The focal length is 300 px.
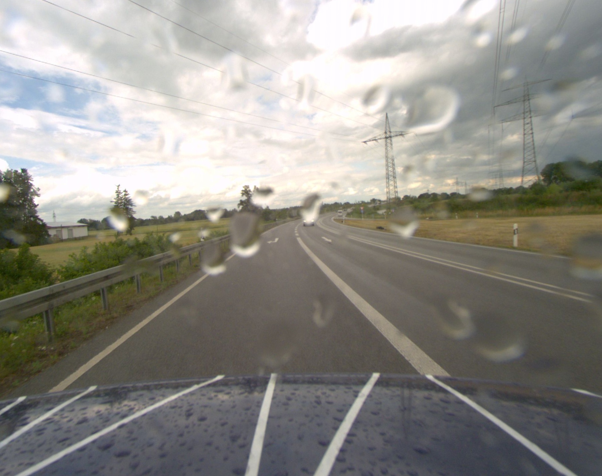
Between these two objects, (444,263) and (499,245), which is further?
(499,245)

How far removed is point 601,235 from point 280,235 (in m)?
20.9

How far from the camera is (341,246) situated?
56.9ft

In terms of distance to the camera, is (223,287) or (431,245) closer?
(223,287)

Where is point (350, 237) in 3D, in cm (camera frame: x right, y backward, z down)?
(375, -2404, -9)

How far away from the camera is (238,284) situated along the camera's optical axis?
7.70 metres

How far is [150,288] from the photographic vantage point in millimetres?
7822

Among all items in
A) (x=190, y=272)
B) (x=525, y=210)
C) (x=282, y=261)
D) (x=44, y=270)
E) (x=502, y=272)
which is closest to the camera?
(x=44, y=270)

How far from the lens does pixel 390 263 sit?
35.8 ft

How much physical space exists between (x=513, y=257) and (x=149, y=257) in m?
13.2

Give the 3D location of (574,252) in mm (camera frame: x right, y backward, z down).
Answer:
(10759, -13049, 529)

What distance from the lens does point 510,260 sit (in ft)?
36.0

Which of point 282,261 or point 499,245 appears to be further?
point 499,245

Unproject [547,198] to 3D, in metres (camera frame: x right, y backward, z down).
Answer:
(47.97, -63.61, -7.90)

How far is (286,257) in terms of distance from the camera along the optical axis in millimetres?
12662

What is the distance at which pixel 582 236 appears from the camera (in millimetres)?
18201

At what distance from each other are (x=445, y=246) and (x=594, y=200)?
62.6 metres

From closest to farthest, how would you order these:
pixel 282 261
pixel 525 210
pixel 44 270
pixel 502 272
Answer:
1. pixel 44 270
2. pixel 502 272
3. pixel 282 261
4. pixel 525 210

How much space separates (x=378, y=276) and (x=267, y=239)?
15570 mm

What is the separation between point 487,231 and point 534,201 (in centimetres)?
5172

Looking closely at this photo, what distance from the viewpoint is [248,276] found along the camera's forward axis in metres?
8.81

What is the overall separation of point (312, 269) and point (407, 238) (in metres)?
13.8

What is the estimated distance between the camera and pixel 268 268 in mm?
10104
